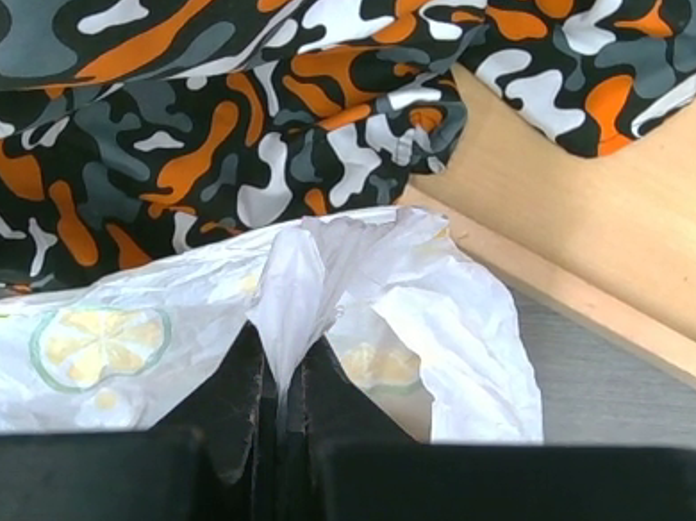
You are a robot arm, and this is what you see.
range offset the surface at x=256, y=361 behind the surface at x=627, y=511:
8.0cm.
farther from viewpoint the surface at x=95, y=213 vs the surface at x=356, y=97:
The surface at x=356, y=97.
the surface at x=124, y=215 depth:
36.0cm.
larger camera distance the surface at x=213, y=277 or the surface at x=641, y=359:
The surface at x=641, y=359.
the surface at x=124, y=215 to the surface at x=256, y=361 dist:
27.0cm.
